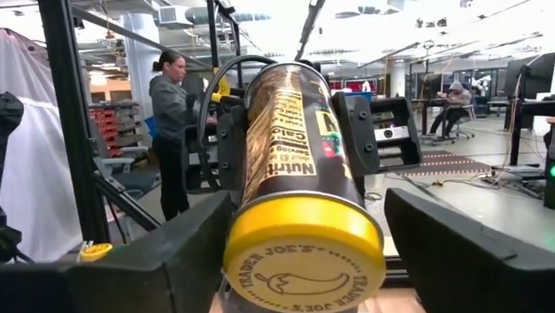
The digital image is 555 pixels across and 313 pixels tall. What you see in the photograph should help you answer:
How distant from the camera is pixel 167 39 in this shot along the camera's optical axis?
477.5 cm

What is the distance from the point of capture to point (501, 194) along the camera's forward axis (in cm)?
316.3

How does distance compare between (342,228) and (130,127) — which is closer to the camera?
(342,228)

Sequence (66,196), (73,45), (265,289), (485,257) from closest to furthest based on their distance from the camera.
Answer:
(485,257) < (265,289) < (73,45) < (66,196)

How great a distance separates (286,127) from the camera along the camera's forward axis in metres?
0.114

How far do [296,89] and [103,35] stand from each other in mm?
5272

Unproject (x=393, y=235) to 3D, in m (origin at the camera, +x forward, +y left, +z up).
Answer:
(0.100, -0.041, -0.027)

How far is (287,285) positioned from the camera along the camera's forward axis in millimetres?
89

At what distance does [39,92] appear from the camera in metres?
2.305

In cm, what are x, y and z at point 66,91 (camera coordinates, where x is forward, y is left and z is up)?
(47.8, 35.6, 10.9)

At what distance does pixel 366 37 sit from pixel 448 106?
1872 millimetres

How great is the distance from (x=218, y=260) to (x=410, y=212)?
0.204ft

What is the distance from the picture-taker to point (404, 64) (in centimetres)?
505.6

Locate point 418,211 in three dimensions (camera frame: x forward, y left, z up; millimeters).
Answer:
(85, -42, -16)

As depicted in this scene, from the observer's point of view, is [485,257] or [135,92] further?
[135,92]

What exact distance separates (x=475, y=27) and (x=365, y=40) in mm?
1886

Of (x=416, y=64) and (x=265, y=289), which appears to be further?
(x=416, y=64)

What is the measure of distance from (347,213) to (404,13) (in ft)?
18.627

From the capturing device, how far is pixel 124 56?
14.336 ft

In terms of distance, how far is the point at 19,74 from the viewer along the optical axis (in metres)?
2.124

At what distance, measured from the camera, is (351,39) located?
491.3 centimetres

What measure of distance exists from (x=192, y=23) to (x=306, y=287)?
16.100 ft

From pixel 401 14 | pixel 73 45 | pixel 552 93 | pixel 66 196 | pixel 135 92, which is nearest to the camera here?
pixel 73 45
